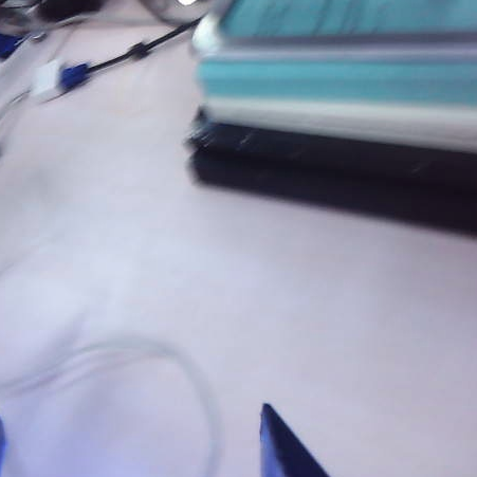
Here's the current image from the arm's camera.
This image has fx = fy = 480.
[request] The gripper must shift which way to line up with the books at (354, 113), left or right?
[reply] right
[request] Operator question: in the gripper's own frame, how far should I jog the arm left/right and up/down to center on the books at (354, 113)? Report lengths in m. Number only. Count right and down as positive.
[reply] [0.121, 0.023]
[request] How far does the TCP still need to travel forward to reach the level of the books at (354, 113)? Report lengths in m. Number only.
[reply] 0.257
